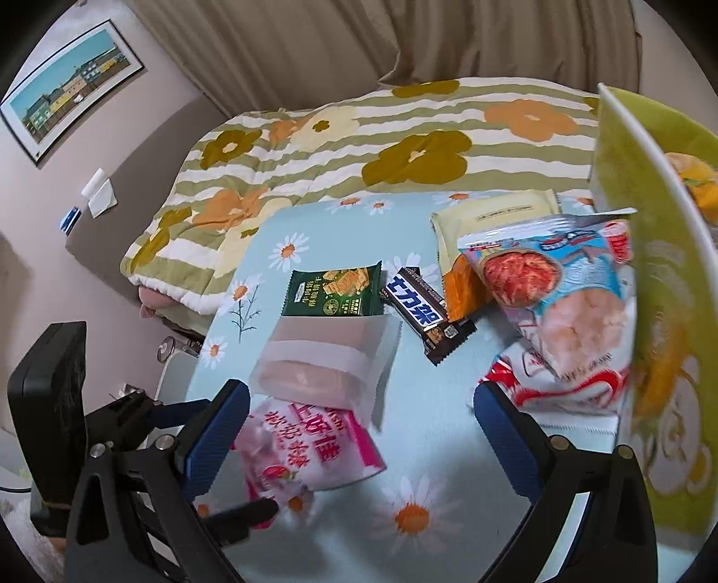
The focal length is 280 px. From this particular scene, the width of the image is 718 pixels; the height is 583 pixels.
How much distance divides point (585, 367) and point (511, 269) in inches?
2.34

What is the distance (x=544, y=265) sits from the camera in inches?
4.23

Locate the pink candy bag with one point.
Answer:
[310, 452]

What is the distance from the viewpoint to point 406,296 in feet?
0.652

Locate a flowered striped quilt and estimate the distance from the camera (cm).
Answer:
(360, 135), 75.5 cm

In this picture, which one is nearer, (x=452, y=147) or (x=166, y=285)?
(x=452, y=147)

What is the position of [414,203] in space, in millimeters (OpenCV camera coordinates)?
(57, -108, 272)

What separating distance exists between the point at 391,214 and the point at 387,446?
0.715ft

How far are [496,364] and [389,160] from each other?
0.633 meters

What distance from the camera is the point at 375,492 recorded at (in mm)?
155

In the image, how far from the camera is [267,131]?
3.233 ft

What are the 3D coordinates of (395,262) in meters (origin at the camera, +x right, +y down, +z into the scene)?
(0.031, -0.039, 0.239)

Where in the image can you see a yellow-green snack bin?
(665,279)

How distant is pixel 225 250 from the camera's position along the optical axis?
633mm

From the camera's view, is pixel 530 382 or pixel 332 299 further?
pixel 332 299

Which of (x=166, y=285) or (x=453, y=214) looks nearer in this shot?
(x=453, y=214)

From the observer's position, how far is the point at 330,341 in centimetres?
18.2

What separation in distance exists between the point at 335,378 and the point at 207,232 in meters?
0.725

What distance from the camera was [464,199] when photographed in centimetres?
25.5

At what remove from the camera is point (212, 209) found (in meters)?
0.738
